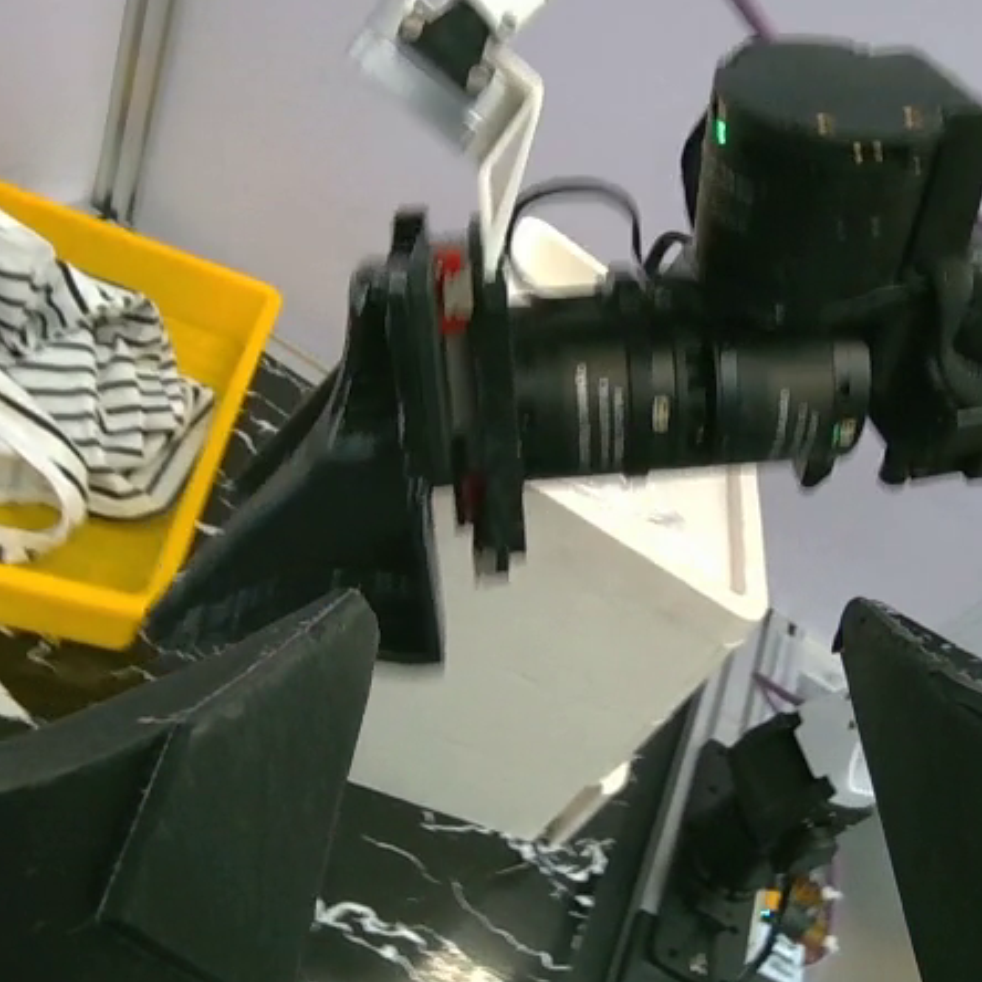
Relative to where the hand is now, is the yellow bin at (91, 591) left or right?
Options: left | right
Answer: left
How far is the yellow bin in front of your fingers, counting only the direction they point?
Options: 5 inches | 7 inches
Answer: 7 inches
